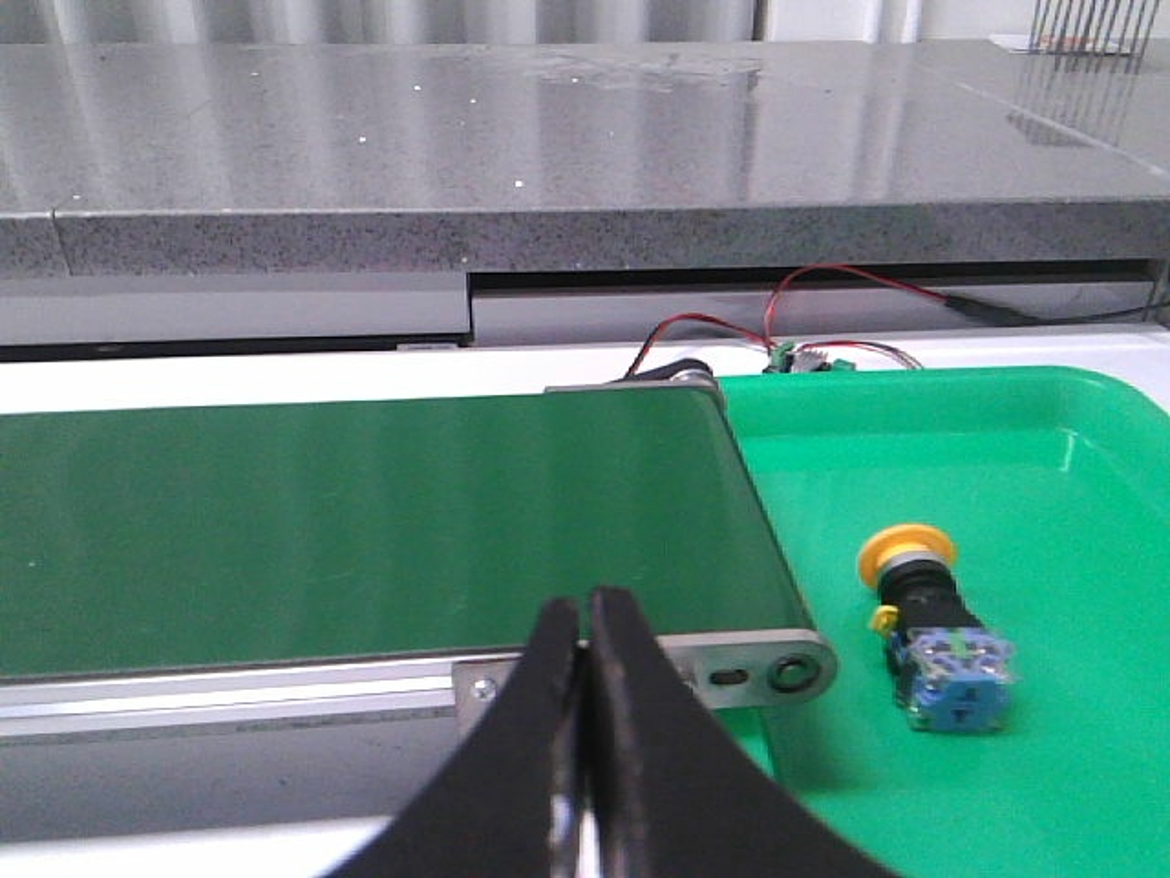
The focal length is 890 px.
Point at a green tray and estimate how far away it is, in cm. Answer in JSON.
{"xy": [1079, 456], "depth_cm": 44.9}
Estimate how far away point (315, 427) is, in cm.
36.3
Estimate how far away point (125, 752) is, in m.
0.28
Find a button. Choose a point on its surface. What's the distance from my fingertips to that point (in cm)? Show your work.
Where the fingertips would meet: at (597, 663), depth ≈ 11.7 cm
Button: at (931, 628), depth ≈ 31.6 cm
Forward = object depth − fingertip depth = 31.6 − 11.7 = 19.9 cm
Right of the fingertips ≈ 11.9 cm
Down from the fingertips ≈ 4.1 cm
Total distance = √(forward² + right² + down²) = √(19.9² + 11.9² + 4.1²) = 23.5 cm
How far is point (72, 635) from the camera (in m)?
0.27
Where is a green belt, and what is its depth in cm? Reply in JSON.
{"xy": [366, 529], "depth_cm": 31.0}
